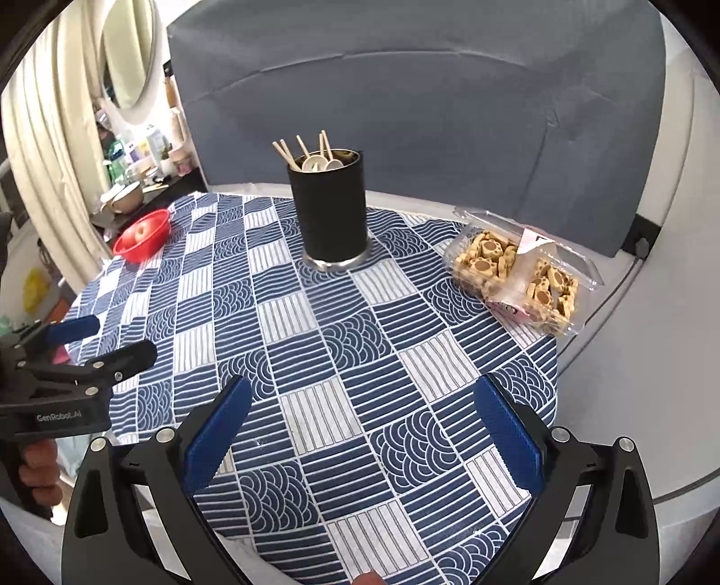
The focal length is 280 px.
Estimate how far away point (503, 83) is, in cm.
29.5
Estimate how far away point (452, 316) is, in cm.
34.4
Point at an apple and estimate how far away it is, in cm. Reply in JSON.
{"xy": [144, 234], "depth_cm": 48.4}
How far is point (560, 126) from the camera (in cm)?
29.7
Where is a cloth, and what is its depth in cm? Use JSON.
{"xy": [338, 360], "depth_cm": 31.8}
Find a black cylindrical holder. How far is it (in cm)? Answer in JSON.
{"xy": [331, 212], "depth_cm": 35.8}
